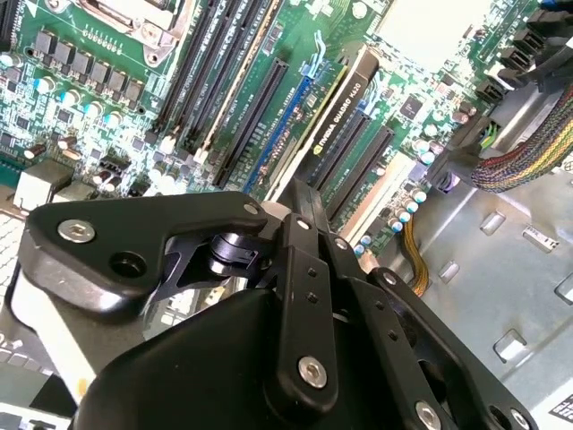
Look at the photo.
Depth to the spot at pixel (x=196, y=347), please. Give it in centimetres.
Roughly 6.4 cm.
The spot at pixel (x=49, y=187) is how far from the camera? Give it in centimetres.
The depth is 20.9 cm.
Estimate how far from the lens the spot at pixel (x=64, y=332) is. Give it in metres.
0.060 m from the camera.
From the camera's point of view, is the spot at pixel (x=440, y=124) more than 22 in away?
No
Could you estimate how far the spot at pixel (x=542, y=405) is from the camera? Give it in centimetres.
The depth is 14.4 cm.
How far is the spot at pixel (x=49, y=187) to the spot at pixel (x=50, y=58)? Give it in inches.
3.0 in or so.
